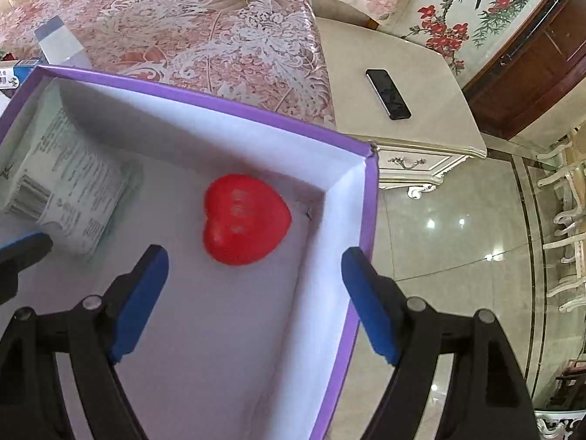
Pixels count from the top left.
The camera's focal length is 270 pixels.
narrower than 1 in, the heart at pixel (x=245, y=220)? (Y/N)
N
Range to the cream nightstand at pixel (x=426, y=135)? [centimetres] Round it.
60 cm
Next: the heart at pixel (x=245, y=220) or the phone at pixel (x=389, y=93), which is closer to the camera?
the heart
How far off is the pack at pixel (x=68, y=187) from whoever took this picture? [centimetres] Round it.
15 cm
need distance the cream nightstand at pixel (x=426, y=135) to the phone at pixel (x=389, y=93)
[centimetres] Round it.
15 cm
